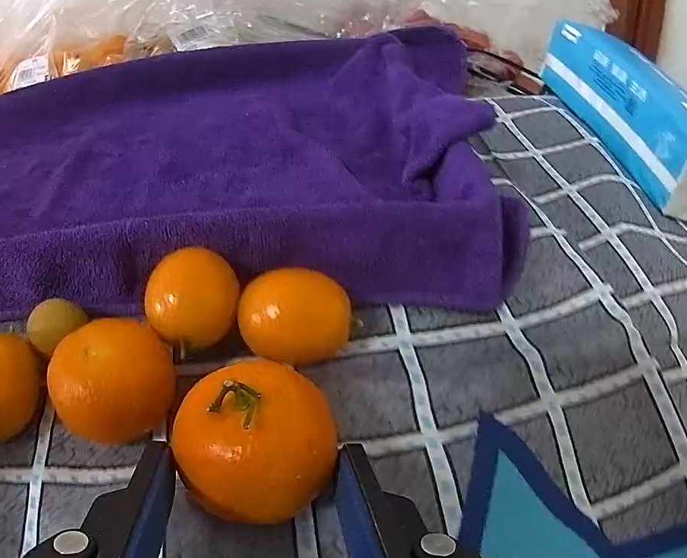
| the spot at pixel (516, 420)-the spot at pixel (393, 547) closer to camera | The spot at pixel (393, 547) |
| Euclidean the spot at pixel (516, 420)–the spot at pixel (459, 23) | 37 cm |
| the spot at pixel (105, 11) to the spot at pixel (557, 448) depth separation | 20 cm |
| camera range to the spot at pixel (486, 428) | 14 cm |
